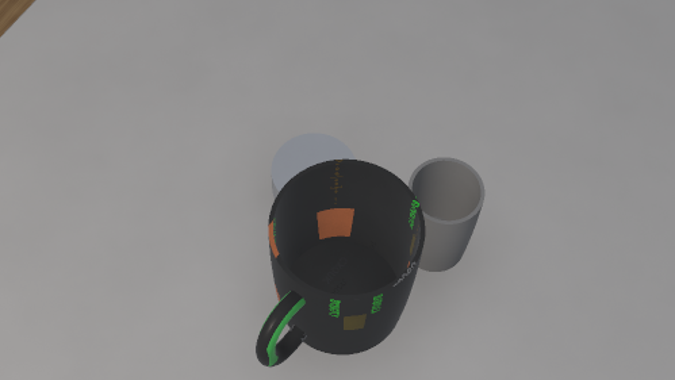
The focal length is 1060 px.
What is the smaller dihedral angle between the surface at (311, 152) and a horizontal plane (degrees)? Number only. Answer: 0
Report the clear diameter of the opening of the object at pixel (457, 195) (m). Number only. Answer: 0.037
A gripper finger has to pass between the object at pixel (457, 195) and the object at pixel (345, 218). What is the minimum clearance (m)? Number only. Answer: 0.005
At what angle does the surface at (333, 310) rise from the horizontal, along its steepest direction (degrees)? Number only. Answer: 89
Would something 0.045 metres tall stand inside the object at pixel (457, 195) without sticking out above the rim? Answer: Yes
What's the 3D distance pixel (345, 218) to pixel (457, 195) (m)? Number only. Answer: 0.066
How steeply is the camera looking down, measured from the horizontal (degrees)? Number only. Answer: 61
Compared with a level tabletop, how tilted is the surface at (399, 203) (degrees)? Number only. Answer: 89
